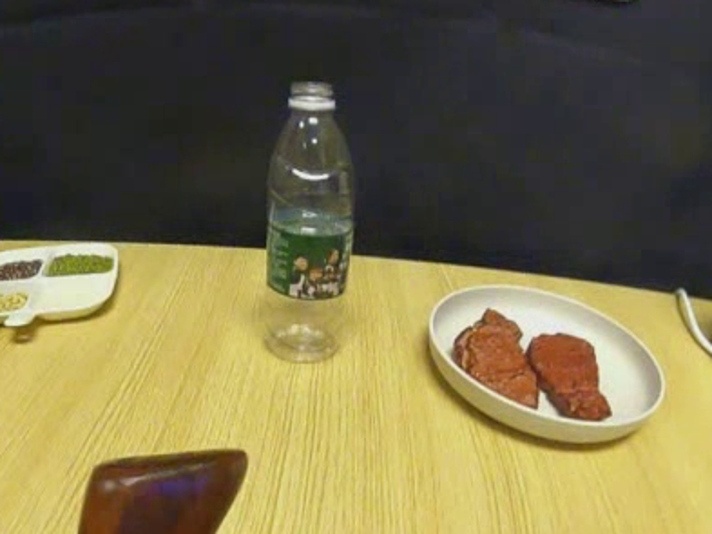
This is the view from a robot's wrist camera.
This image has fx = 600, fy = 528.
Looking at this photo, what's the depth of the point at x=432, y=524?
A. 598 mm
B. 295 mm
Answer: B
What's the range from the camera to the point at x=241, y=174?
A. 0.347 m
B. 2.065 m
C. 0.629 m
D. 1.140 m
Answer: C
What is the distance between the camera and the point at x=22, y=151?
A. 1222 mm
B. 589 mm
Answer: B
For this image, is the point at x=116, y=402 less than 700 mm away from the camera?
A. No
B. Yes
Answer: B
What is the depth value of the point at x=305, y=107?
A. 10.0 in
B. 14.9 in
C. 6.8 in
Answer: B
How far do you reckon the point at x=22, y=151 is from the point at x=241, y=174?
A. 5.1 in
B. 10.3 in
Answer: B
